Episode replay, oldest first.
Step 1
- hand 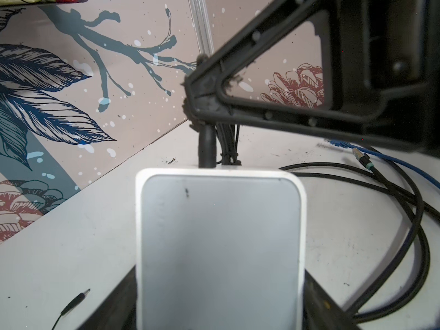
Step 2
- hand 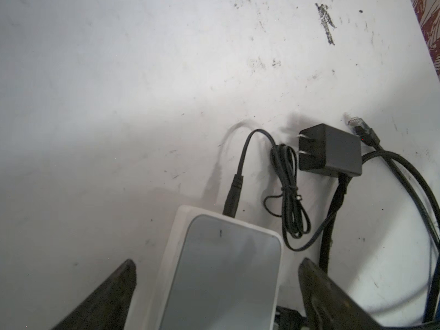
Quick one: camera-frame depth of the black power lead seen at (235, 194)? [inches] 5
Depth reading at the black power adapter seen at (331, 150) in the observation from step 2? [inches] 6
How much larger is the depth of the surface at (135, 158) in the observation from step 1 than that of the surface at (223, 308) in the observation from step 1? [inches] 18
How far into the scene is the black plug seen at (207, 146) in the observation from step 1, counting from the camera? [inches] 3
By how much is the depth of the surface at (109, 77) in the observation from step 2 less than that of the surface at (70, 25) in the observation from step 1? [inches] 12
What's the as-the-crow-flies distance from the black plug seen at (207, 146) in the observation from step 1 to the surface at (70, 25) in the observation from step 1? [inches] 22
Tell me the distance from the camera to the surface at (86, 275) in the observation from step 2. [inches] 4
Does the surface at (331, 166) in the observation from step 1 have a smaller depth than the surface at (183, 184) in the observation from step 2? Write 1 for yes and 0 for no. 0
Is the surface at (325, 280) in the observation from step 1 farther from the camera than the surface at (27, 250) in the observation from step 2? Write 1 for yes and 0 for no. 1
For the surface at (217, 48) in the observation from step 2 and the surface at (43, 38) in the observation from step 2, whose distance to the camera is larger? surface at (217, 48) in the observation from step 2
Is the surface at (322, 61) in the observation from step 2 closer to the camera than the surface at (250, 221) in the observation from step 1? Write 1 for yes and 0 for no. 0
